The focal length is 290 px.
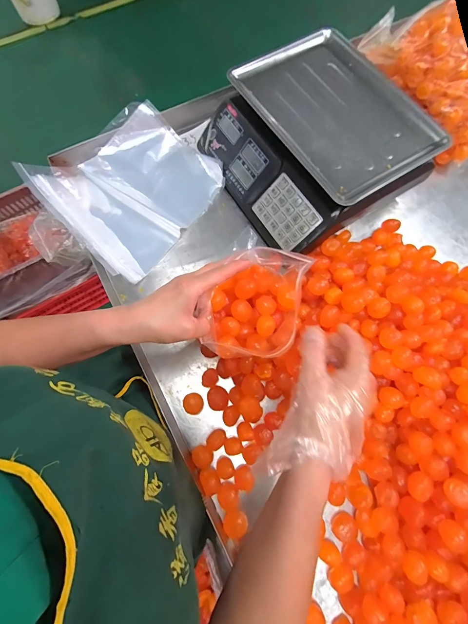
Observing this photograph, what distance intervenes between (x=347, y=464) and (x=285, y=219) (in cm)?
39.4

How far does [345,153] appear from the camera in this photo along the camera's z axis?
1.580ft

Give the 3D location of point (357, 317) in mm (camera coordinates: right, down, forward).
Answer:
(198, 8, 464)

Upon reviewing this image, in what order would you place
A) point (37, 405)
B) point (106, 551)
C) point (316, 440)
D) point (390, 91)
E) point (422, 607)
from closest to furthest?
point (106, 551) < point (37, 405) < point (316, 440) < point (422, 607) < point (390, 91)

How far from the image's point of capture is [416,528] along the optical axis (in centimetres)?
38.2

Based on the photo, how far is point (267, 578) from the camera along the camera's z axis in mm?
250

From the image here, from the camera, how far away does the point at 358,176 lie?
1.509ft

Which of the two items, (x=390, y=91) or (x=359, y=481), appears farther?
(x=390, y=91)

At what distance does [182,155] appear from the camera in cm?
60.8

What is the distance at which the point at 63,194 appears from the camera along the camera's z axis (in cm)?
51.7

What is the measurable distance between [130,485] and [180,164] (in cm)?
58.1

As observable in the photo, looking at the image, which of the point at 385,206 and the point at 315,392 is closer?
the point at 315,392

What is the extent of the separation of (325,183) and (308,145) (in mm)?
78

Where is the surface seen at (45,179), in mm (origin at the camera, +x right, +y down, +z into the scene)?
(-326, -230, 501)

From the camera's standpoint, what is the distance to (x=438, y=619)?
0.368 metres

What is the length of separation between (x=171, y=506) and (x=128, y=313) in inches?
7.09

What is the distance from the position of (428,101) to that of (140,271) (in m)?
0.659

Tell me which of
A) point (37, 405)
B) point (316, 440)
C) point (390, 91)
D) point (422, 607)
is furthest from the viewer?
point (390, 91)

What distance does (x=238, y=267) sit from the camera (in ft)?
1.111

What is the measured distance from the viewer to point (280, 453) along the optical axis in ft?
0.823

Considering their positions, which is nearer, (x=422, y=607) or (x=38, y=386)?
(x=38, y=386)

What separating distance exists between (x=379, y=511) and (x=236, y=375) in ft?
0.879

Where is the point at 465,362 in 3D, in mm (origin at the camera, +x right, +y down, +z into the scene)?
(348, 77, 436)
